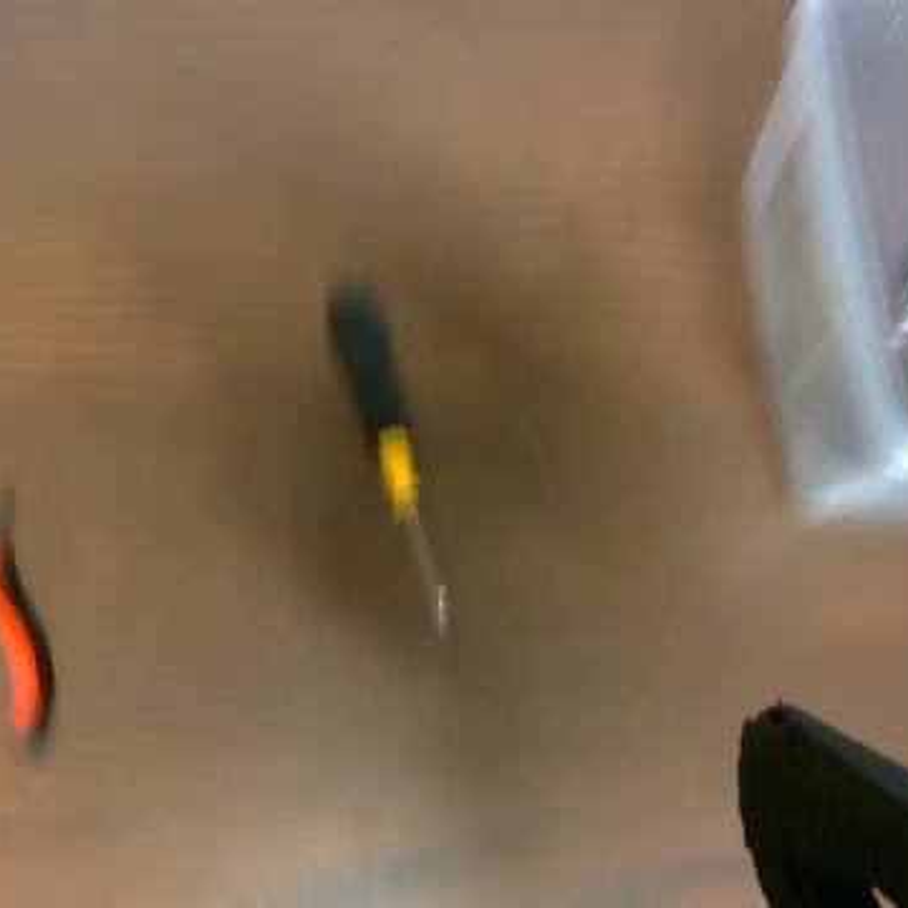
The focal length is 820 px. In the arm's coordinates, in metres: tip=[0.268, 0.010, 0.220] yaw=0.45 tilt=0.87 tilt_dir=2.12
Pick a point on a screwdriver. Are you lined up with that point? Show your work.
Screwdriver: pixel (356, 326)
Going straight down, the gripper lands at: (409, 787)
Gap right in the image ≈ -0.019 m
Gap up in the image ≈ 0.193 m
Image right, in the arm's axes = (cos(yaw), sin(yaw)) = (cos(0.45), sin(0.45)) = (0.900, 0.435)
Image up, in the arm's axes = (-sin(yaw), cos(yaw)) = (-0.435, 0.900)
Move = gap right · image right + gap up · image up = -0.019 · (0.900, 0.435) + 0.193 · (-0.435, 0.900) = (-0.101, 0.165) m
Target = tip + move = (0.268, 0.010) + (-0.101, 0.165) = (0.167, 0.175) m
Distance to move = √((-0.101)² + 0.165²) = 0.193 m
Lined up (within 0.02 m)? 0.193 ≥ 0.02, so no
